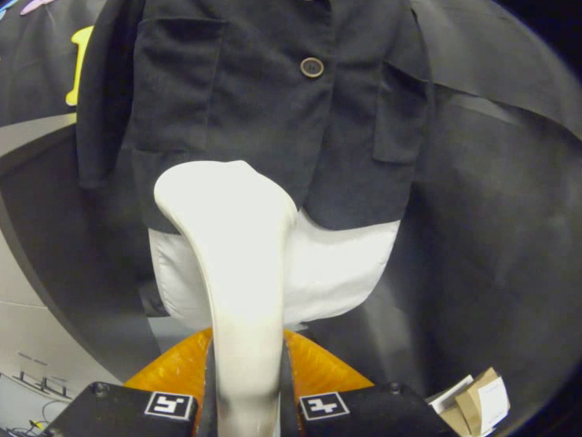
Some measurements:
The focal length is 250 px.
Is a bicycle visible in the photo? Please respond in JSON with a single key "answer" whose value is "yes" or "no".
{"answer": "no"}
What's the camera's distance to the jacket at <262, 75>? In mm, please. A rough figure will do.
186 mm
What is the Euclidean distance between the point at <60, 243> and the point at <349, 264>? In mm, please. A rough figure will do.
355 mm
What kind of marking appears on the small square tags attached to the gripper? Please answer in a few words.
Black-and-white fiducial-style pattern
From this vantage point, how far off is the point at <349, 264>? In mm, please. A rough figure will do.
316 mm
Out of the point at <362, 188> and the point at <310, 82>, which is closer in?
the point at <310, 82>
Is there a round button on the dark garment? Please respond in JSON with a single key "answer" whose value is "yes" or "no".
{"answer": "yes"}
